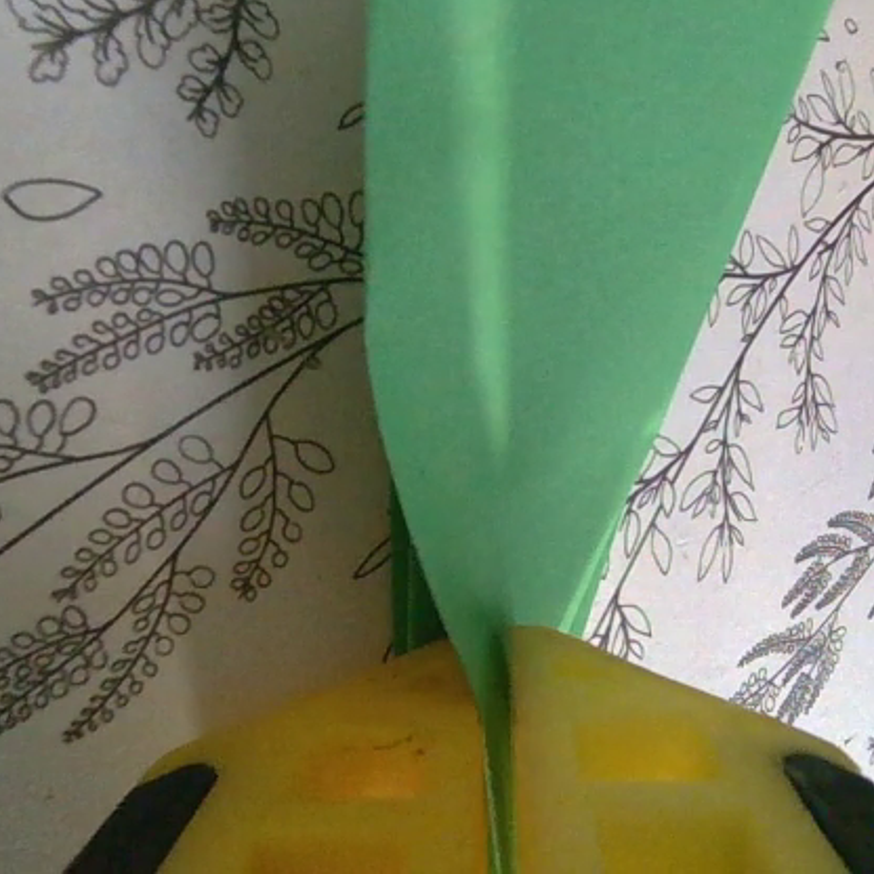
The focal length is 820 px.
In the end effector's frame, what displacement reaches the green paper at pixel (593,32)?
right by 1.0 cm, then up by 6.6 cm, then forward by 2.2 cm
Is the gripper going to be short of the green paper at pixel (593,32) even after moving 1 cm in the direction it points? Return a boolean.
true
